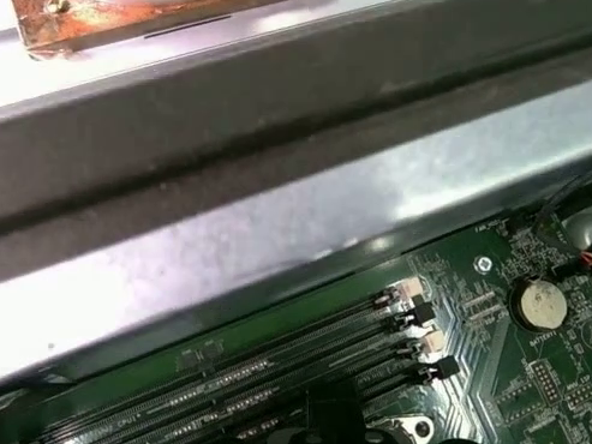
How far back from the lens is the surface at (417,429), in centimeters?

It's 17.6 cm away.

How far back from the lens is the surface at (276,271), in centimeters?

It's 3.7 cm away.

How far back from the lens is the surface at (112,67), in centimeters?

It's 22.4 cm away.

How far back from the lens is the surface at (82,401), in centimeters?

It's 16.6 cm away.

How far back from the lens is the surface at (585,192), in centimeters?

It's 22.9 cm away.

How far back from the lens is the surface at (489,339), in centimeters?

It's 18.9 cm away.

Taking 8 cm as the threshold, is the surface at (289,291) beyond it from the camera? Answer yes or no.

yes

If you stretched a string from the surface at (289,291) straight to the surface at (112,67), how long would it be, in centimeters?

Just about 13.8 cm.

